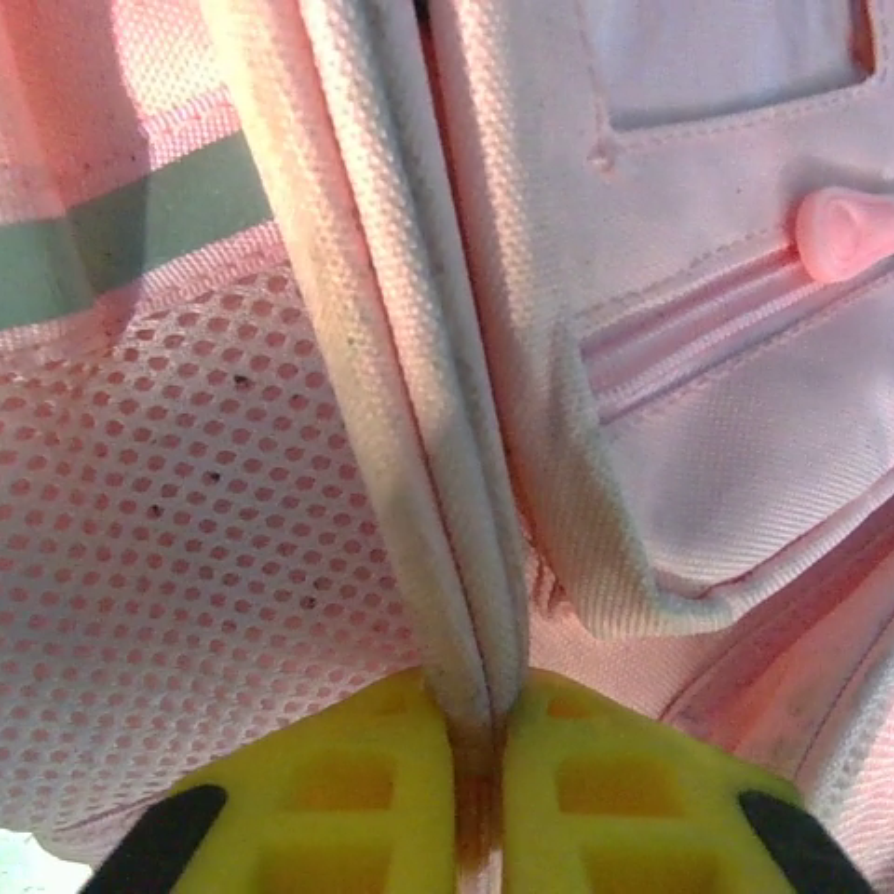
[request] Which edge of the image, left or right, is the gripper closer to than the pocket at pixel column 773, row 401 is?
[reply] left
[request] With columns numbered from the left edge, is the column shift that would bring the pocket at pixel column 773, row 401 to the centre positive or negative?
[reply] negative
